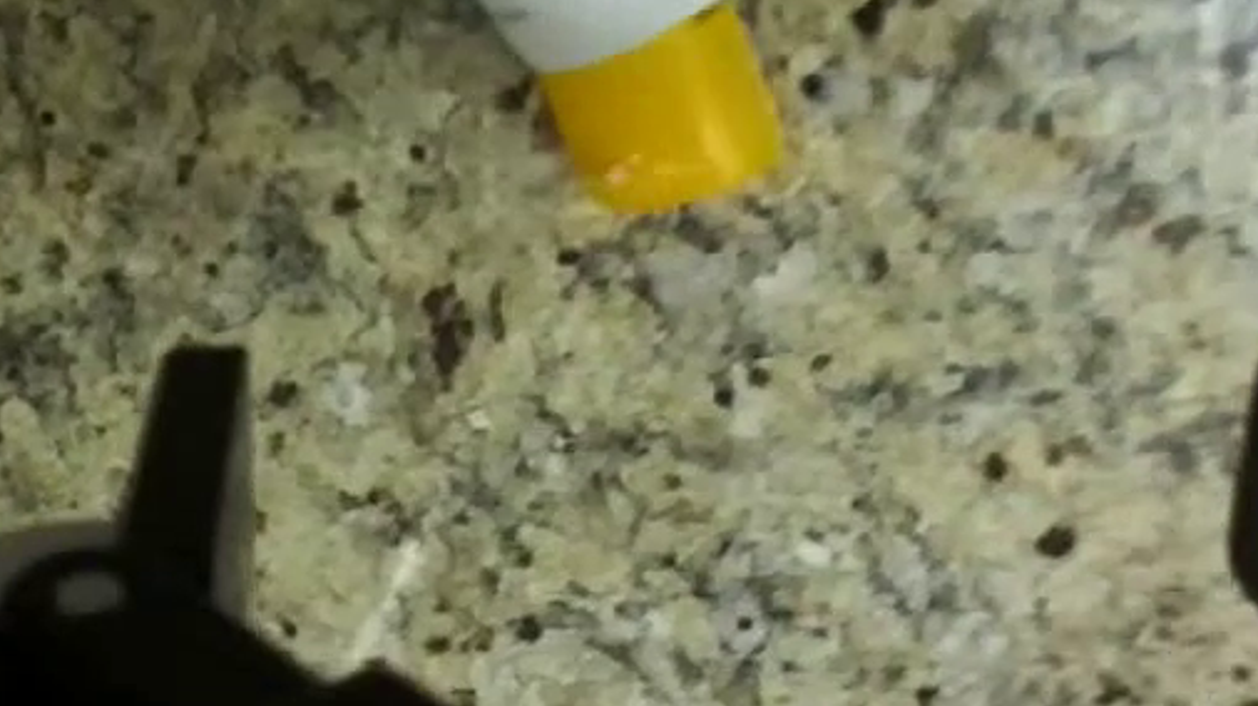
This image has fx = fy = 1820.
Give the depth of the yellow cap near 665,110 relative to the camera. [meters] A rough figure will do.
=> 0.28 m
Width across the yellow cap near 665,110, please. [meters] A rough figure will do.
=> 0.03 m
